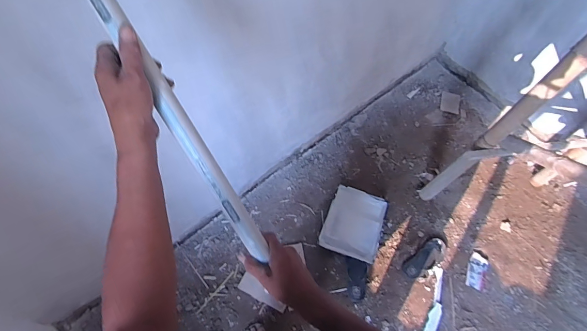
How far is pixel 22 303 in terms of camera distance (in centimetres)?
97.7

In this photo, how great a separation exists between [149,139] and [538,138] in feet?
7.381

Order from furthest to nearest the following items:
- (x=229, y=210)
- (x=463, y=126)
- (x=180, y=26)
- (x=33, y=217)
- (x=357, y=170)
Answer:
1. (x=463, y=126)
2. (x=357, y=170)
3. (x=33, y=217)
4. (x=180, y=26)
5. (x=229, y=210)

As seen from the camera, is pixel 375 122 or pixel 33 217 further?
pixel 375 122

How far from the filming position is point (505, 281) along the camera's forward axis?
155.6 cm

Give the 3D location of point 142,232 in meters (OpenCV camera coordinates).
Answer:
(-0.180, 0.080, 0.394)

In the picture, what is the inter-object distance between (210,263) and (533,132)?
1.980 m

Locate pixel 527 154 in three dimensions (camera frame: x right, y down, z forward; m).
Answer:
(0.845, -0.038, 1.198)

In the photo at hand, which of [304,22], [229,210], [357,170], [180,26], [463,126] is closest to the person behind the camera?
[229,210]

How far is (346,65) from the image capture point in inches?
59.35

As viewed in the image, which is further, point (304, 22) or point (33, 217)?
point (304, 22)

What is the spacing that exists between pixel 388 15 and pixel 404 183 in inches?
33.63

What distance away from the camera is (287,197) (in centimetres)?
173.9

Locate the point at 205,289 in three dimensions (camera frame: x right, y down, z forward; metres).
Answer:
(-0.387, 0.547, 1.465)

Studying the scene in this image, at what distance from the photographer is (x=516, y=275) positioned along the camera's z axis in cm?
157.3

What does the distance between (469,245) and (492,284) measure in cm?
19.2

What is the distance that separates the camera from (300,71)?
1331 mm

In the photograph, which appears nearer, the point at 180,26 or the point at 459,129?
the point at 180,26

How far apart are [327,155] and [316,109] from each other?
349 mm

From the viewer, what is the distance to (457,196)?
5.870 feet

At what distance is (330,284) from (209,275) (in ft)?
1.809

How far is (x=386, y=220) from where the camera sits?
165.9 cm

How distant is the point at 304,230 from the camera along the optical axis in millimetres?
1624
